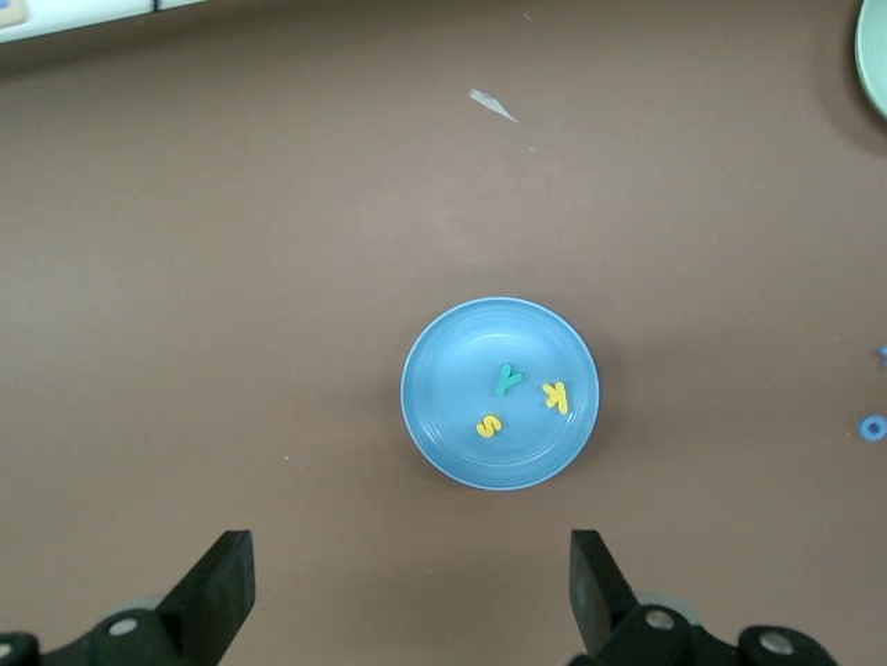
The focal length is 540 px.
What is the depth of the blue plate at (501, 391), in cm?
53.7
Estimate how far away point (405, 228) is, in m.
0.55
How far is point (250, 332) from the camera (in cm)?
57.8
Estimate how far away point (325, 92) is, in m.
0.54
